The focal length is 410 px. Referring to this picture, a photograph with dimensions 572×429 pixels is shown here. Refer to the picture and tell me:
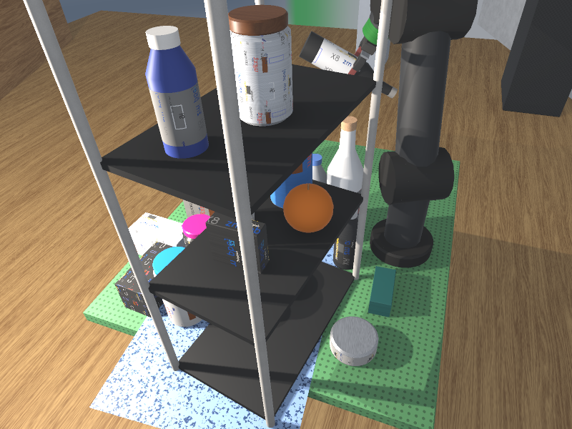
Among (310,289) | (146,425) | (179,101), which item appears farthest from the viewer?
(146,425)

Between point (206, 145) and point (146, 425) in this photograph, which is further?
point (146, 425)

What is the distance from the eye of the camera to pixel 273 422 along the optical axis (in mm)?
641

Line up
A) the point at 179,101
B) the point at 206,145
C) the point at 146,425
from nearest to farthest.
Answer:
the point at 179,101 → the point at 206,145 → the point at 146,425

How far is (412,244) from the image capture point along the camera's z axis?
0.885 m

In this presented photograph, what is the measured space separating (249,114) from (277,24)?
10.4cm

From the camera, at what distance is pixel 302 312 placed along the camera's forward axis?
2.628ft

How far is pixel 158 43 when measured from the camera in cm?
38.1

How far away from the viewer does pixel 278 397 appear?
674 millimetres

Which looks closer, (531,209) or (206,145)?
(206,145)

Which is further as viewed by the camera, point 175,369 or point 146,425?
point 146,425

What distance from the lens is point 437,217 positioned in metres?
1.018

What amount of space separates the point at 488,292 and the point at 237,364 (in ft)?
4.892

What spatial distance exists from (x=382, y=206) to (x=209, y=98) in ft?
2.033

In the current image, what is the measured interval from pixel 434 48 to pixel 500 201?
1.915 meters

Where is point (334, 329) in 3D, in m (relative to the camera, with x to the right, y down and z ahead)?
(0.087, 0.207, 0.741)

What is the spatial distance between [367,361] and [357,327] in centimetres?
6.0

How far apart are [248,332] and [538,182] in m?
2.486

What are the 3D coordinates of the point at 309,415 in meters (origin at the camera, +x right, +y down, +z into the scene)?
(0.082, 0.707, 1.452)

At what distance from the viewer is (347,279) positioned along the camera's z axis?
86.2cm

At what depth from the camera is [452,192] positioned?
1.090 metres

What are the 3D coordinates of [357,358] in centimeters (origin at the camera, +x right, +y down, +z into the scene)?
(12.3, 24.6, 70.2)

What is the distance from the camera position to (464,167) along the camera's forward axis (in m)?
2.586
